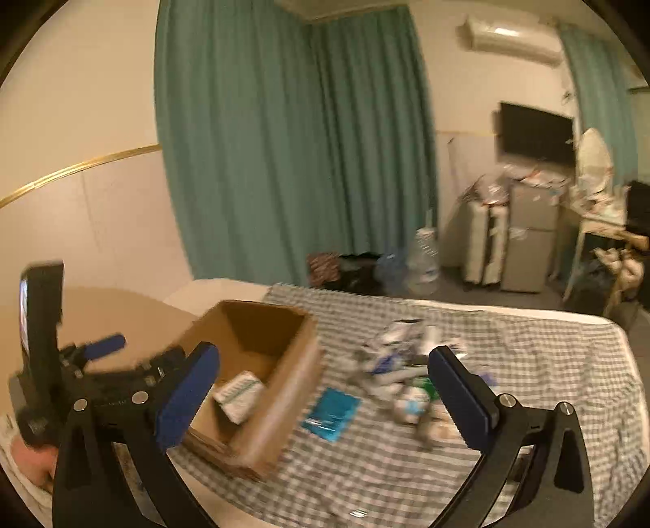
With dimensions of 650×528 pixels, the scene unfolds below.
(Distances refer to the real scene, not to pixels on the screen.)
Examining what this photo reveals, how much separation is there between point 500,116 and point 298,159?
1.65 m

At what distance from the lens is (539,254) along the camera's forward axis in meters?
1.30

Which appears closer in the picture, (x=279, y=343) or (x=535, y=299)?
(x=279, y=343)

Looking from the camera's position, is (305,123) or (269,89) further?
(305,123)

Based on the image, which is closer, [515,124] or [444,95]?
[515,124]

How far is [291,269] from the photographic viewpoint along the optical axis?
1.65 meters

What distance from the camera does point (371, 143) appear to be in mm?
1916

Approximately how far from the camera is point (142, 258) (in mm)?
690

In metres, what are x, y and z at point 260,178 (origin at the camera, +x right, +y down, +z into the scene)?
(-0.359, -0.521, 1.296)

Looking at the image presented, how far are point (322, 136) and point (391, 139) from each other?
1.924ft

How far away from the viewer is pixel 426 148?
1.73 metres

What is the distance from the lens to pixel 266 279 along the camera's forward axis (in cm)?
143.1

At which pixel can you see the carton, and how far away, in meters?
(284, 390), 0.319 meters

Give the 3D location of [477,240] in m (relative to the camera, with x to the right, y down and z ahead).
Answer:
(1.045, -0.215, 1.475)

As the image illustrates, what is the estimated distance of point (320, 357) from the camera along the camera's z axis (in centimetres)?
44.3

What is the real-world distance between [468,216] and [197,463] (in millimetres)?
1889

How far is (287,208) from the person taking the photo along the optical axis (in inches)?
59.22

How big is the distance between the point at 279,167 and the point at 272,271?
0.63m
